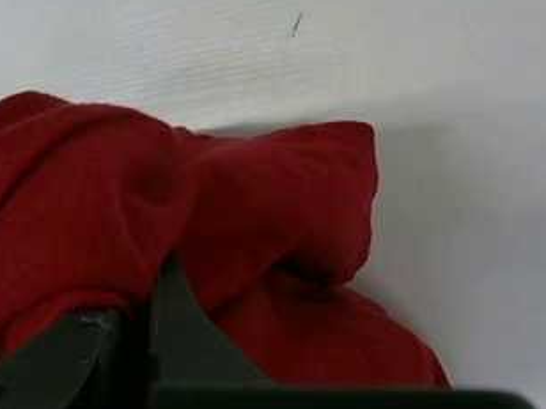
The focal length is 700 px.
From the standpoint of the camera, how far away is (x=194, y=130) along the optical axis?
326 mm

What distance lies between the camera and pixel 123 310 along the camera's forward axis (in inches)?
4.28

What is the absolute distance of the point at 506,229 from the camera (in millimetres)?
294

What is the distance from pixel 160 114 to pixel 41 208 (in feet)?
0.691

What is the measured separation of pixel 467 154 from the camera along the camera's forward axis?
0.296 metres

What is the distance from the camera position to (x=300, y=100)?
312 mm

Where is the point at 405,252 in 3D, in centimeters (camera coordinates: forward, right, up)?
(30.4, 5.4, -2.0)

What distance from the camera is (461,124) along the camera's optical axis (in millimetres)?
295

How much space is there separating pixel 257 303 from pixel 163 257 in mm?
56

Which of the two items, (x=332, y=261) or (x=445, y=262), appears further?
(x=445, y=262)

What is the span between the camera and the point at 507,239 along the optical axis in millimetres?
294

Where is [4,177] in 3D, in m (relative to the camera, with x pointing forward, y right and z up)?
(0.126, -0.051, 0.005)

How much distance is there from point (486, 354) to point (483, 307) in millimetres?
19

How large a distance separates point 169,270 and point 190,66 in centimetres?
21.1

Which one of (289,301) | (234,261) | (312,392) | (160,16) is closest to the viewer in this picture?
(312,392)

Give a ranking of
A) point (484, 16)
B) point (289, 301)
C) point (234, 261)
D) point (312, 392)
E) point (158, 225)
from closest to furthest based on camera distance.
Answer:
point (312, 392), point (158, 225), point (234, 261), point (289, 301), point (484, 16)

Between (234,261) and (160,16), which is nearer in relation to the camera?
(234,261)

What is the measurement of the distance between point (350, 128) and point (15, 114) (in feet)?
0.560

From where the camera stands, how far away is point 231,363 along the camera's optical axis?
0.087 meters

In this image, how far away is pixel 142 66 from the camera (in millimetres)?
331

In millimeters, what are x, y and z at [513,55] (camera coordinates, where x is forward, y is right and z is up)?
(289, 94, 59)
